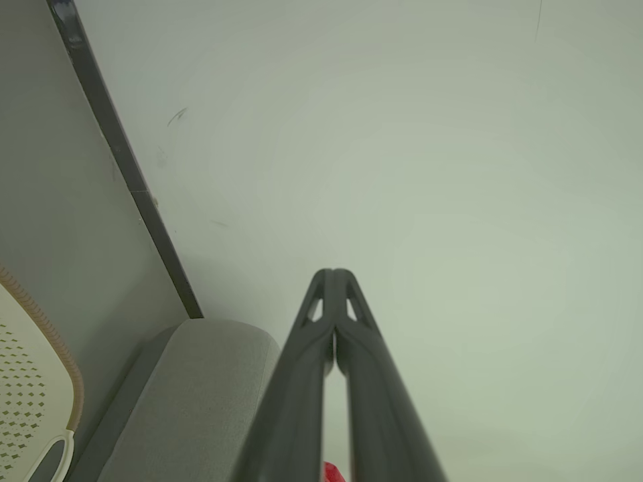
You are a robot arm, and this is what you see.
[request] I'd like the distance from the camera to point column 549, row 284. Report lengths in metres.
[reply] 0.617 m
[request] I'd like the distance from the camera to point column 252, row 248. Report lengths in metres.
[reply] 0.682 m
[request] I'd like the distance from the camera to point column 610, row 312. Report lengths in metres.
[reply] 0.631 m
